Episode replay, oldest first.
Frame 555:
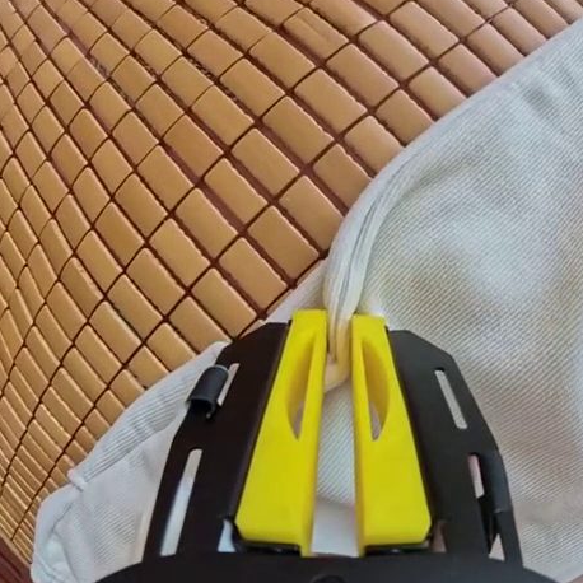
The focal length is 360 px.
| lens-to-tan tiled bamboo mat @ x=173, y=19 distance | 9.0 inches. |
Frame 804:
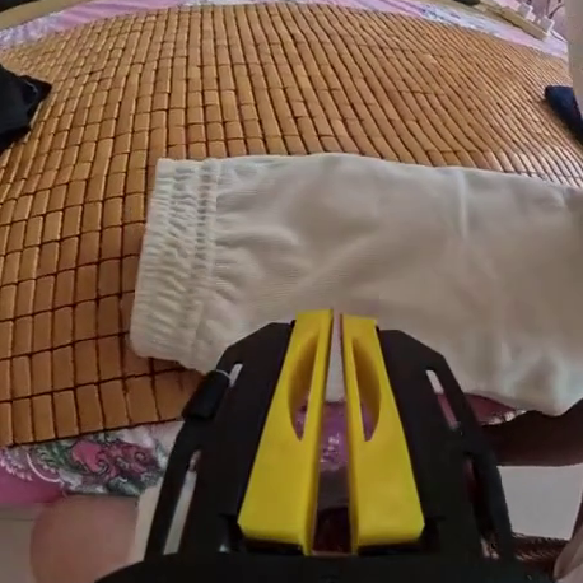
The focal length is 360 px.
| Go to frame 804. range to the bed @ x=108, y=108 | 20.0 inches. |
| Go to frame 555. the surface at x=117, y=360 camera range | 10.1 inches. |
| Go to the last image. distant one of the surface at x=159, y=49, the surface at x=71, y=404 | The surface at x=159, y=49. |
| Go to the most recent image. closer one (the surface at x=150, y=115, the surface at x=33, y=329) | The surface at x=33, y=329. |
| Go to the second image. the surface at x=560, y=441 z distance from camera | 19.8 inches. |
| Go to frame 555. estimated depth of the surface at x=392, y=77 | 7.7 inches. |
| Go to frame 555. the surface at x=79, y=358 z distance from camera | 10.5 inches. |
